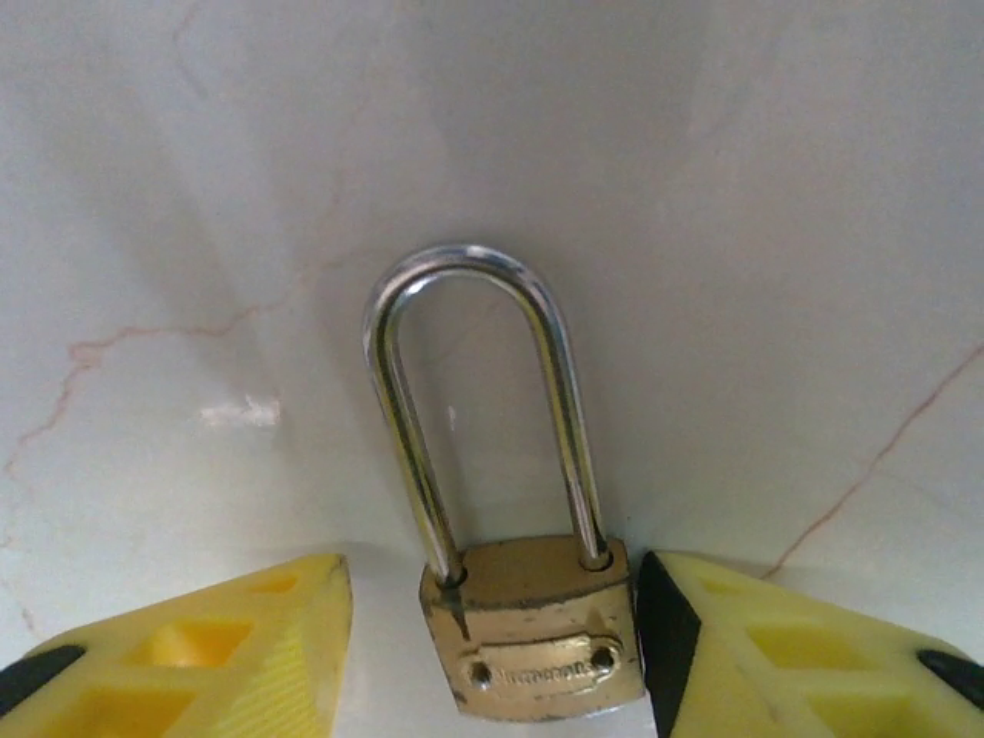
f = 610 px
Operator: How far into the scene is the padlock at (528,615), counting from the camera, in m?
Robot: 0.084
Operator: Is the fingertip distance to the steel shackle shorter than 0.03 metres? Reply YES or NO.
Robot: NO
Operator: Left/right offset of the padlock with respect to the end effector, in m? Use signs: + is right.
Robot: 0.004
